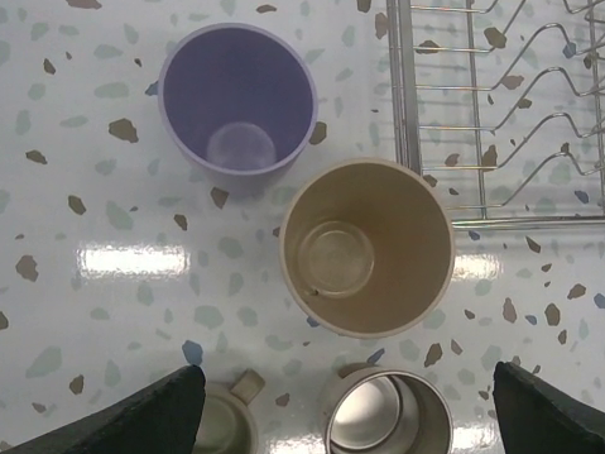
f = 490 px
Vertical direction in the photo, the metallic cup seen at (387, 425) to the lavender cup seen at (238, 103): up.
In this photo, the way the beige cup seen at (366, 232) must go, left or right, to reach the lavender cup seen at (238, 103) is left.
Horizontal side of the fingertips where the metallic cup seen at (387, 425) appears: right
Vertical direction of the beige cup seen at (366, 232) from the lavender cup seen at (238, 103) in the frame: down
